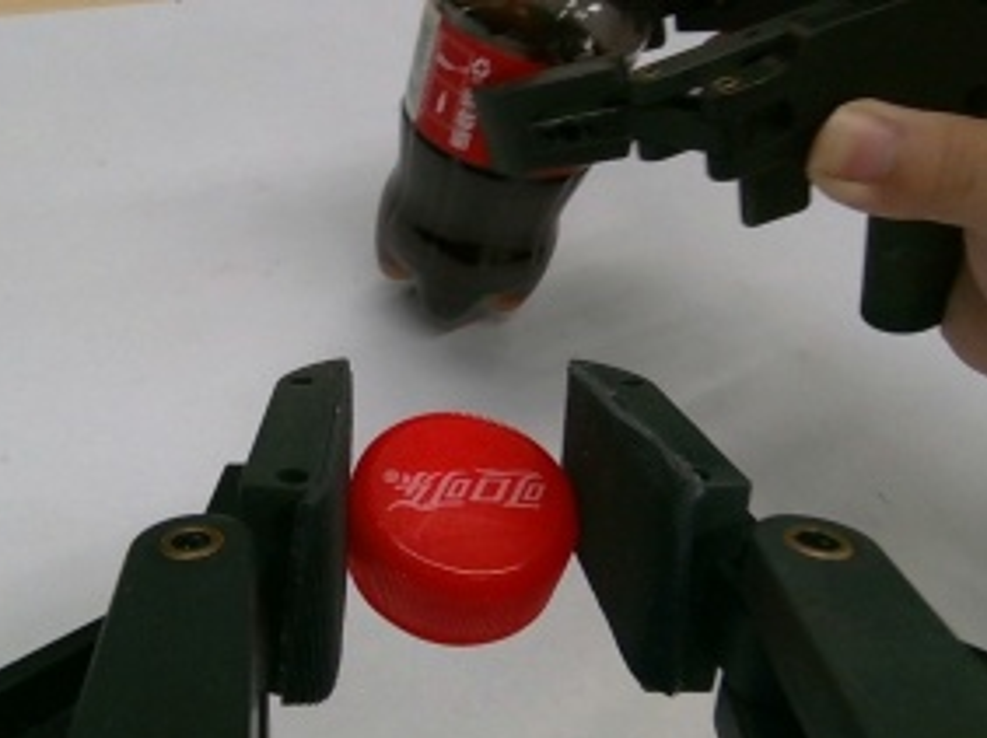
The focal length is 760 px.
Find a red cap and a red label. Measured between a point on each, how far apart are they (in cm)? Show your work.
Red cap: at (460, 487), depth ≈ 9.7 cm
Red label: at (463, 61), depth ≈ 19.7 cm
Offset in the image plane ≈ 10.3 cm
Depth offset = 19.7 - 9.7 = 10.0 cm
Distance = √(offset in the image plane² + depth offset²) = √(10.3² + 10.0²) = 14.4 cm
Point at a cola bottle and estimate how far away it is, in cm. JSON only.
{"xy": [470, 218], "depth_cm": 22.9}
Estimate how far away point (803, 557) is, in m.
0.070
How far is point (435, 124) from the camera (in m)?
0.210
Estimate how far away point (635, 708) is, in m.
0.217
